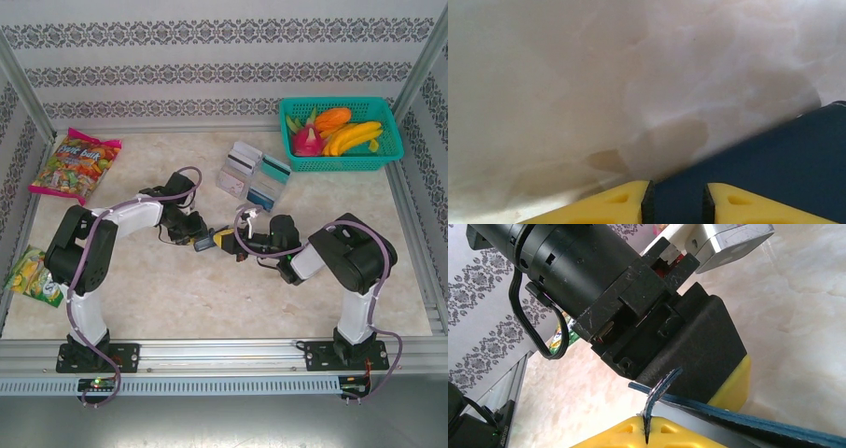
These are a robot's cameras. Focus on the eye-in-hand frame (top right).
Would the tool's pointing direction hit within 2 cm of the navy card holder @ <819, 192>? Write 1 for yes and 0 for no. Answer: 0
